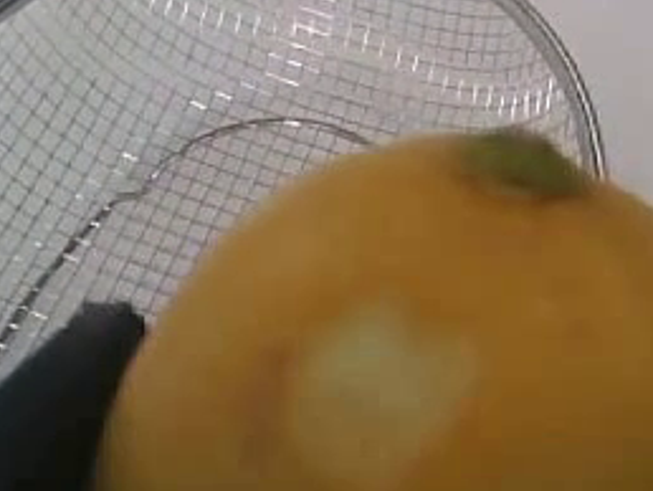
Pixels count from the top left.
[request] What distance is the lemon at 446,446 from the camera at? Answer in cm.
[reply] Approximately 8.6 centimetres.
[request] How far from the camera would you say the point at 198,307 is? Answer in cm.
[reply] 10.2 centimetres or so.
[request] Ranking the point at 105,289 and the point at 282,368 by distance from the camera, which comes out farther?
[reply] The point at 105,289 is further.
